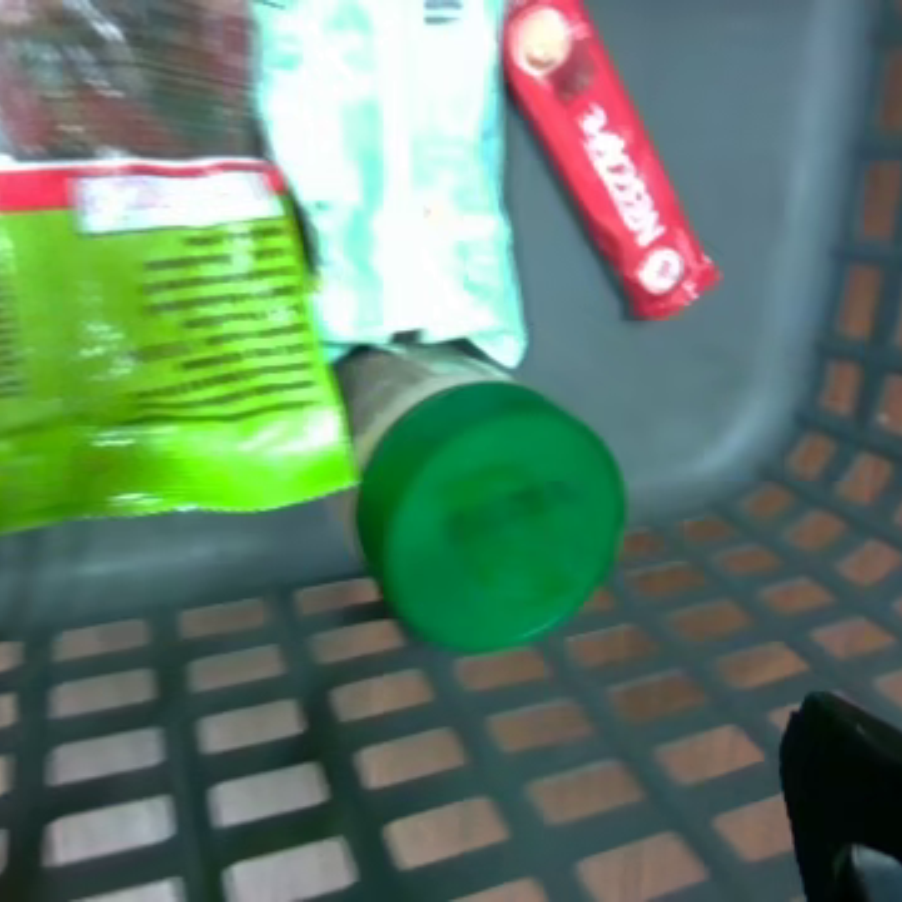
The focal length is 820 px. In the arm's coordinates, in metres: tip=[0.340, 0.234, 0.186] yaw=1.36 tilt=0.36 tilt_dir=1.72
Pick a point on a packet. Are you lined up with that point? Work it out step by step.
Packet: at (565, 78)
Where the gripper would land: (224, 442)
Offset right in the image ≈ 0.113 m
Offset up in the image ≈ 0.091 m
Image right, in the arm's axes = (cos(yaw), sin(yaw)) = (cos(1.36), sin(1.36)) = (0.209, 0.978)
Image up, in the arm's axes = (-sin(yaw), cos(yaw)) = (-0.978, 0.209)
Move = offset right × image right + offset up × image up = 0.113 × (0.209, 0.978) + 0.091 × (-0.978, 0.209) = (-0.065, 0.130) m
Goal = tip + move = (0.340, 0.234) + (-0.065, 0.130) = (0.275, 0.364) m
Distance to move = √((-0.065)² + 0.130²) = 0.145 m
Lined up (within 0.02 m)? 0.145 ≥ 0.02, so no
